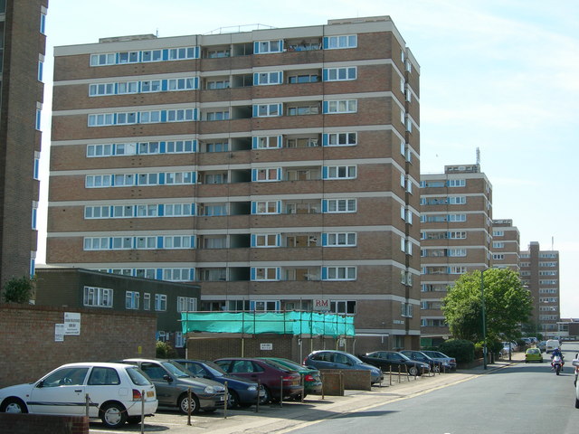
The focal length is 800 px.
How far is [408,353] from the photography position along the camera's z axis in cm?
5366

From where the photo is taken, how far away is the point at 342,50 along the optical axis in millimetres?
68125

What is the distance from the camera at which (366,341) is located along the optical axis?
6450 cm

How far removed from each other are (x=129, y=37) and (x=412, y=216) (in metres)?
31.3

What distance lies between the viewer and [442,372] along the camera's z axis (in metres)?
57.7

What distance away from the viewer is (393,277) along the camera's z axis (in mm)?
66000

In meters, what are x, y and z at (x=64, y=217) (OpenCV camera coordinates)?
(-20.28, 0.04, 72.31)

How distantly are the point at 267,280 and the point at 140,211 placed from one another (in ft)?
43.7

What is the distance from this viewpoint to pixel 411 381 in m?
45.2

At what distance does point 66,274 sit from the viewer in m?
47.3

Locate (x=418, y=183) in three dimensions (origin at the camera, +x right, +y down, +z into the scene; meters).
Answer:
(12.41, -3.18, 77.19)

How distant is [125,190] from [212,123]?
32.3 feet

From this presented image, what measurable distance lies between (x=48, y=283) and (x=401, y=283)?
31.8 metres

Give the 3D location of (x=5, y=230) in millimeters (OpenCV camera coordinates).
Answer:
(-12359, 572, 34938)

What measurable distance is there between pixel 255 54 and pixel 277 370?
46.6 metres

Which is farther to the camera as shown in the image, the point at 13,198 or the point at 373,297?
the point at 373,297

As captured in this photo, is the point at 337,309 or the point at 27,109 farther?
the point at 337,309

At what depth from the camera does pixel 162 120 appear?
71.8 m

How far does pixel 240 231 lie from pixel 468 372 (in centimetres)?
2257

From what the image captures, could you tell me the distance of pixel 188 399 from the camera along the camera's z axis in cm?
2153
